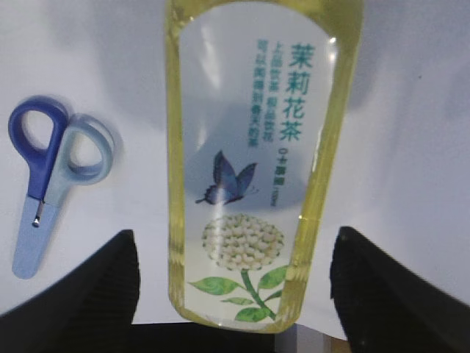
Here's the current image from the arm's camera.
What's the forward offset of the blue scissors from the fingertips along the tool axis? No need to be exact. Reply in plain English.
That'd be 69 mm.
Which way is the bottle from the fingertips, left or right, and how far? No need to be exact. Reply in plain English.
8 mm to the right or so.
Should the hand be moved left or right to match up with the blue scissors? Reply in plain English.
For the blue scissors, it's left.
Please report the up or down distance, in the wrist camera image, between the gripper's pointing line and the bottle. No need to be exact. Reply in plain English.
Move 56 mm up.
